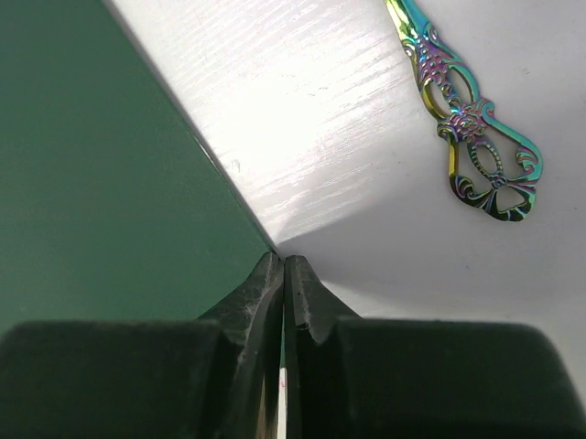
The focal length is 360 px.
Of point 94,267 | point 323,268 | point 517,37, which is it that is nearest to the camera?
point 517,37

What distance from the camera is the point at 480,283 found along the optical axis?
0.13 meters

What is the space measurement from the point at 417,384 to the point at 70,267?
0.22m

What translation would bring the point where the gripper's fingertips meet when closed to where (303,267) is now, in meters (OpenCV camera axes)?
(0.005, -0.003, -0.026)

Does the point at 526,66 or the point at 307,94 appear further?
the point at 307,94

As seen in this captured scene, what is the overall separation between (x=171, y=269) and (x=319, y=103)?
0.11 metres

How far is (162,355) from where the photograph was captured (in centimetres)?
3.2

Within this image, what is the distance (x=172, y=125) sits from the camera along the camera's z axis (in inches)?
5.92

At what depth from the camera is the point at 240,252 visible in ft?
0.53

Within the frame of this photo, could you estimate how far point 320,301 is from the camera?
0.09 meters

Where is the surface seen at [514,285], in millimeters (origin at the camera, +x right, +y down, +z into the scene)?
(74, 22, 123)

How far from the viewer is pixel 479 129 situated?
0.11 meters

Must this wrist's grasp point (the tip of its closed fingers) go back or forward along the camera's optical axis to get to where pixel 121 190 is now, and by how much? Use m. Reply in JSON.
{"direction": "forward", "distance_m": 0.026}

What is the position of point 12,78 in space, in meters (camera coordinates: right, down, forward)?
(-0.137, -0.070, 0.172)

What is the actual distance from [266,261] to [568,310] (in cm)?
10.2

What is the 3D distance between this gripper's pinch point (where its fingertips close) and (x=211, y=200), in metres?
0.04

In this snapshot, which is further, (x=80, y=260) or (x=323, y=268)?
(x=80, y=260)

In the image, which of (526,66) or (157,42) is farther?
(157,42)

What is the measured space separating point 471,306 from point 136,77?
0.525 ft

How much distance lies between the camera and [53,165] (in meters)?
0.18

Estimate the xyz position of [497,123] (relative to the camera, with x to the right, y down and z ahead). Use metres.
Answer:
(0.060, -0.029, 0.106)

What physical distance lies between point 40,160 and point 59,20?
70mm

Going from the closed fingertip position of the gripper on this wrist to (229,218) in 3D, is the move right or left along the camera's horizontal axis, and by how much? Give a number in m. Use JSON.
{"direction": "left", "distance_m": 0.026}

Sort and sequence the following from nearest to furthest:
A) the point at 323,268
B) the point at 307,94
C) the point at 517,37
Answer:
the point at 517,37, the point at 307,94, the point at 323,268

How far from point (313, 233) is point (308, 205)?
0.039 ft

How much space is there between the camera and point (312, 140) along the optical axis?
5.05 inches

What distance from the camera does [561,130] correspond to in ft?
0.34
